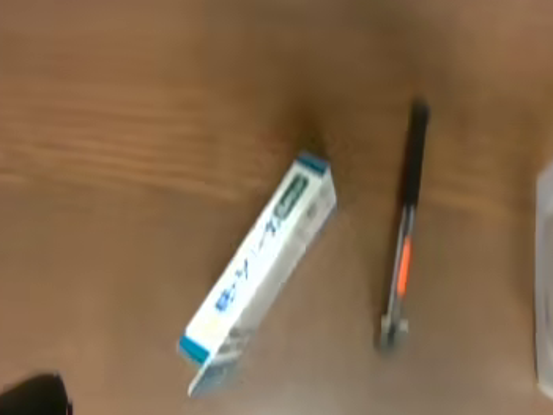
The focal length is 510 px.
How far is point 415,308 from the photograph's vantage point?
35.6 cm

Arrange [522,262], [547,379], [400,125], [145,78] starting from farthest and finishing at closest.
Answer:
[145,78] > [400,125] > [522,262] > [547,379]

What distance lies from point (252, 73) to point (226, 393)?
0.778ft

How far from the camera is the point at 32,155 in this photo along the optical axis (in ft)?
1.35

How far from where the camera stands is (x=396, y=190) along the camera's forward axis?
0.38 m

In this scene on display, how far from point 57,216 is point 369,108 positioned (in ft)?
0.80

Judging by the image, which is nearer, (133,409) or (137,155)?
(133,409)

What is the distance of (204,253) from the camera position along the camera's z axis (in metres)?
0.38

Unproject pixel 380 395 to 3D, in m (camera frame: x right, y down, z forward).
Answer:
(0.073, 0.131, 0.348)

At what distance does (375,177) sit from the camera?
1.242 feet

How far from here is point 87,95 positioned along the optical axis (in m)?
0.42

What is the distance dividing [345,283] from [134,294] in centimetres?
15.0

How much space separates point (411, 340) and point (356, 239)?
82 mm

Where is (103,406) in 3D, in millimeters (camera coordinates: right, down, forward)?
(-116, 136, 370)

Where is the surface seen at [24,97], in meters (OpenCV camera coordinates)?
(-0.188, -0.084, 0.423)

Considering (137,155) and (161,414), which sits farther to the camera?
(137,155)

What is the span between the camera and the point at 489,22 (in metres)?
0.39

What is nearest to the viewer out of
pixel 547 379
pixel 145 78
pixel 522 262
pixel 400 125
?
pixel 547 379

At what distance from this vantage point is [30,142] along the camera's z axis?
0.41 meters

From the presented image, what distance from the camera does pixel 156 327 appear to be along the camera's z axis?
37.6cm

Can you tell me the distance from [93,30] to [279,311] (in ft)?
0.86

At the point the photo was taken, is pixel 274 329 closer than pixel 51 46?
Yes
